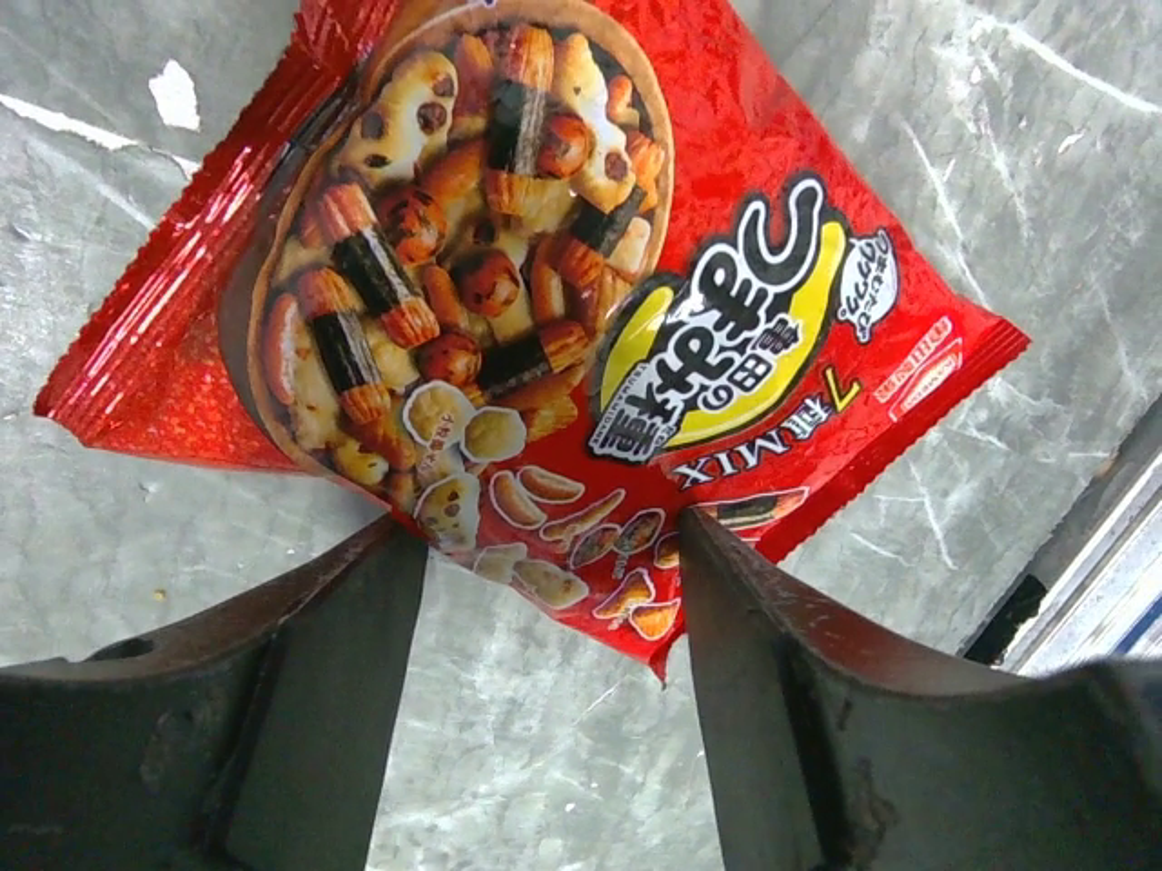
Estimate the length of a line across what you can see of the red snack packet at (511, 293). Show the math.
Actual size ≈ 12.5 cm
Endpoints: (244, 114), (834, 511)
Apparent size = √((834 − 244)² + (511 − 114)²) = 711 px
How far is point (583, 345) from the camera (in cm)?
10.5
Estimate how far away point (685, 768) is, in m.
0.227
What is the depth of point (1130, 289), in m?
0.183
